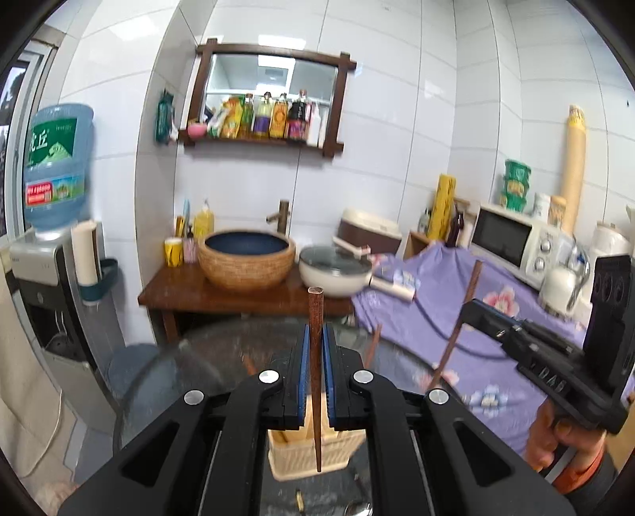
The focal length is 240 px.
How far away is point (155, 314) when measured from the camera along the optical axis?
0.813 meters

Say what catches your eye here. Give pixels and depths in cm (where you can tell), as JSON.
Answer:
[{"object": "dark brown chopstick", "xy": [316, 318]}, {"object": "microwave", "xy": [512, 238], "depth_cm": 76.6}, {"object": "wooden washstand", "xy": [186, 292], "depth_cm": 77.1}, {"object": "white lidded pan", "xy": [335, 270], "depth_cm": 83.6}, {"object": "purple floral cloth", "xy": [438, 301], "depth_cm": 88.8}, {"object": "water dispenser", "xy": [48, 254]}]

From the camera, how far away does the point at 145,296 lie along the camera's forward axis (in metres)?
0.693

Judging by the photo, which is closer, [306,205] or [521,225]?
[521,225]

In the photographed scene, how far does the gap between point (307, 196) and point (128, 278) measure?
2.866 feet

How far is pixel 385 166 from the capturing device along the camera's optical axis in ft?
3.836

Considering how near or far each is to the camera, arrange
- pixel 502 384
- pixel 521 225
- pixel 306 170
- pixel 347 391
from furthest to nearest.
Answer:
pixel 306 170 > pixel 521 225 > pixel 502 384 > pixel 347 391

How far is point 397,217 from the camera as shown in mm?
1297

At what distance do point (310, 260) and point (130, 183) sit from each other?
2.290ft

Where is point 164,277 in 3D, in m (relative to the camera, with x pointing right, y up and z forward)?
(-0.610, -0.042, 0.834)

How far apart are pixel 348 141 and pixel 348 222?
0.419 m

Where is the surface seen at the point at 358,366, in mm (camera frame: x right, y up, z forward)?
(16, -39, 88)

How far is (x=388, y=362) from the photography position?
606 mm

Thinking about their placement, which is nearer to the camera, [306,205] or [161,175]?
[161,175]

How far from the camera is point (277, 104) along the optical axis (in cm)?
87.1

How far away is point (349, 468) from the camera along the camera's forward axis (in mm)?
315

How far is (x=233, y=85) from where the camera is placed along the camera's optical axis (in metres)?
0.857

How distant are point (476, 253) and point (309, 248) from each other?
2.536ft
